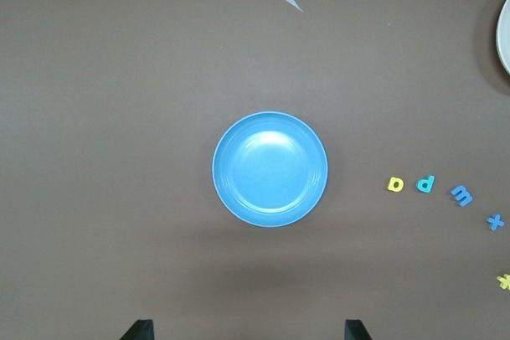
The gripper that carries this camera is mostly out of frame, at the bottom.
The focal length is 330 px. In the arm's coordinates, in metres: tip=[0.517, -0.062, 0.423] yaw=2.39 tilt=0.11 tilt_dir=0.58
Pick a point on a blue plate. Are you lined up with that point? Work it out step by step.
Blue plate: pixel (270, 161)
Spot straight below the gripper: (270, 193)
Error right in the picture ~ 0.001 m
Error up in the picture ~ 0.057 m
Picture right, in the arm's axes = (cos(yaw), sin(yaw)) = (cos(2.39), sin(2.39)) = (-0.731, 0.683)
Picture up, in the arm's axes = (-sin(yaw), cos(yaw)) = (-0.683, -0.731)
Move = error right * picture right + error up * picture up = 0.001 * (-0.731, 0.683) + 0.057 * (-0.683, -0.731) = (-0.040, -0.041) m
New position = tip + move = (0.517, -0.062) + (-0.040, -0.041) = (0.477, -0.103) m
Length of the move = sqrt((-0.040)**2 + (-0.041)**2) = 0.057 m
Lined up (within 0.02 m)? 0.057 >= 0.02, so no
